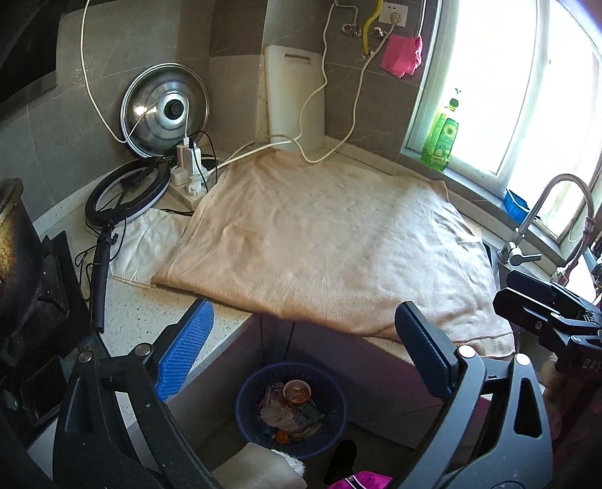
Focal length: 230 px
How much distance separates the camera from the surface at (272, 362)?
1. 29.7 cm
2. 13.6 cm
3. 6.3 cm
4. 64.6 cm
4
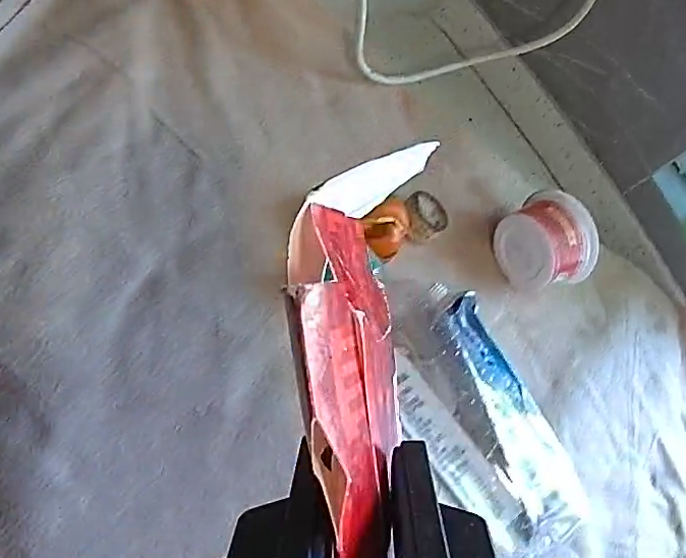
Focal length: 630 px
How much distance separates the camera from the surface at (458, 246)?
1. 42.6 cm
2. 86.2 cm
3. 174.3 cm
1
